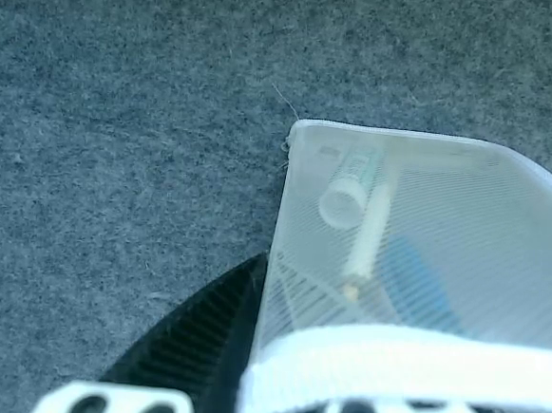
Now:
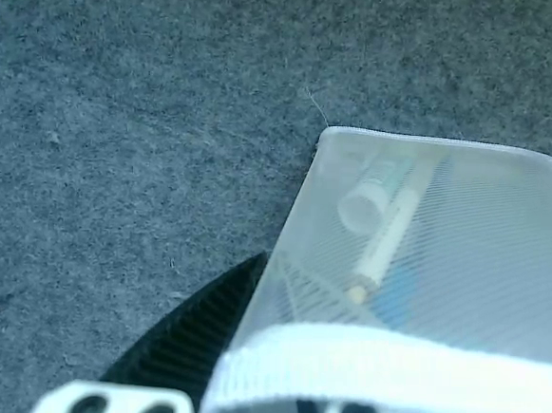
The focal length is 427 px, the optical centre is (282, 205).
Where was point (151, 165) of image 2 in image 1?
[114, 172]
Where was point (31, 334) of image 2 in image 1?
[22, 351]
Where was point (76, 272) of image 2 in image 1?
[56, 285]
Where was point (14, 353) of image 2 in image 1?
[8, 371]
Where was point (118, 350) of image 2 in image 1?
[106, 356]
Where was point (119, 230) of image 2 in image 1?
[91, 239]
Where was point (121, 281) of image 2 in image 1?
[100, 289]
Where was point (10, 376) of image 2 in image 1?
[8, 393]
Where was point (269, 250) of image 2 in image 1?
[240, 240]
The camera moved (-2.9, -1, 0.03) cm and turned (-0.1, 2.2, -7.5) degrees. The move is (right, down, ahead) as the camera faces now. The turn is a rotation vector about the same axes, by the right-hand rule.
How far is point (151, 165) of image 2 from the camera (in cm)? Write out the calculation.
Match in image 1: (114, 172)
Lens distortion: small
Corrected for the turn = (114, 172) rotated by (0.1, -2.2, 7.5) degrees = (101, 148)
Parallax in x = 101 − 151 = -50 px
Pixels from centre = 101 − 282 = -181 px
Depth = (focal length × move right − pixels from centre × move ahead) / parallax = (427 × (-2.9) − (-181) × 0.03) / (-50) = (-1238.3 − (-5.43)) / (-50) = -1232.87 / (-50) = 24.7 cm
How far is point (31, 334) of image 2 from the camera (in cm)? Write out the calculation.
Match in image 1: (22, 351)
Lens distortion: small
Corrected for the turn = (22, 351) rotated by (0.1, -2.2, 7.5) degrees = (-18, 317)
Parallax in x = -18 − 31 = -49 px
Pixels from centre = -18 − 282 = -300 px
Depth = (focal length × move right − pixels from centre × move ahead) / parallax = (427 × (-2.9) − (-300) × 0.03) / (-49) = (-1238.3 − (-9)) / (-49) = -1229.3 / (-49) = 25.1 cm
